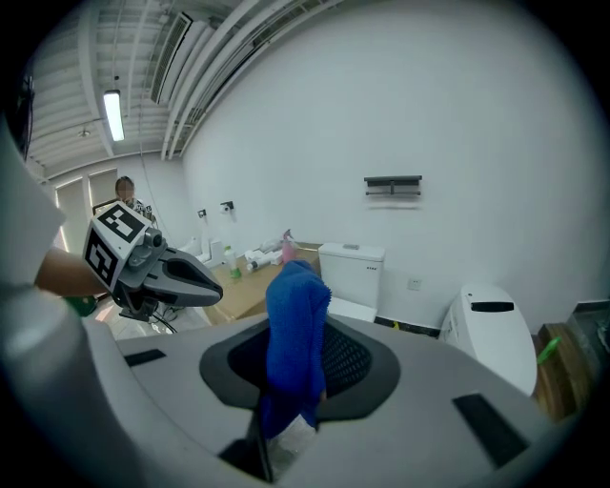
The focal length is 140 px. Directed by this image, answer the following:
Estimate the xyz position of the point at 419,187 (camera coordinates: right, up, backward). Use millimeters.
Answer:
(623, 309, -629)

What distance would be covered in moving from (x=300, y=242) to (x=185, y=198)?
11.521 ft

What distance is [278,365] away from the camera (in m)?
0.069

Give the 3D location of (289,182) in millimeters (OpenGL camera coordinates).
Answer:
(-128, 497, -1100)

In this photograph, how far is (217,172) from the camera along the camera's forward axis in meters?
1.694

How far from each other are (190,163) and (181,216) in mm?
1263

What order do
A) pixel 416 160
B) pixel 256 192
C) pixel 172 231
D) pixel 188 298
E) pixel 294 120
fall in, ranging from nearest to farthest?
1. pixel 188 298
2. pixel 416 160
3. pixel 294 120
4. pixel 256 192
5. pixel 172 231

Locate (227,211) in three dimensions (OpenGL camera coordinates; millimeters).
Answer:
(-1007, 427, -1703)

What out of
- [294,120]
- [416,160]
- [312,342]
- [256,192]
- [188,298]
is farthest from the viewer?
[256,192]

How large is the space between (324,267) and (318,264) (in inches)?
2.85

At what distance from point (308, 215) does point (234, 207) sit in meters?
1.093

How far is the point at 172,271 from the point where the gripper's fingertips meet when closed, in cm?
20.0

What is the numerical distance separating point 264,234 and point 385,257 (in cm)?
115.1

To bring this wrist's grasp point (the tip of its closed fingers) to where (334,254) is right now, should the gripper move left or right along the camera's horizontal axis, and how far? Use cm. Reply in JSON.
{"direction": "right", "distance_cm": 16.6}

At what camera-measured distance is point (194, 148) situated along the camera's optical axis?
6.500 feet

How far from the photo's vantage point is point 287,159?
1039mm

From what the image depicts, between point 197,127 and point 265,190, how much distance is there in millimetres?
2139

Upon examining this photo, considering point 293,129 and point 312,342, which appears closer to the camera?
point 312,342

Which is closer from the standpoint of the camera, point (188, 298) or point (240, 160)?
point (188, 298)

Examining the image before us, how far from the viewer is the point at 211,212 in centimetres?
214.1

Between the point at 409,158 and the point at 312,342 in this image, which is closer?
the point at 312,342

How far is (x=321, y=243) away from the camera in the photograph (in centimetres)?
111.1

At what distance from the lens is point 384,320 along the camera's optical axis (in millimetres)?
986

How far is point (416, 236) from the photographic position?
28.11 inches

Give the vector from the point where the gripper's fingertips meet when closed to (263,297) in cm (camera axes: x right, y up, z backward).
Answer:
(-17.4, -18.1, -48.2)

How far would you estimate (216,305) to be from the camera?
0.547 meters

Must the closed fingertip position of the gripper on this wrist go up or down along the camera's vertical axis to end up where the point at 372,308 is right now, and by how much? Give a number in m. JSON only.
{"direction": "down", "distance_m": 0.298}
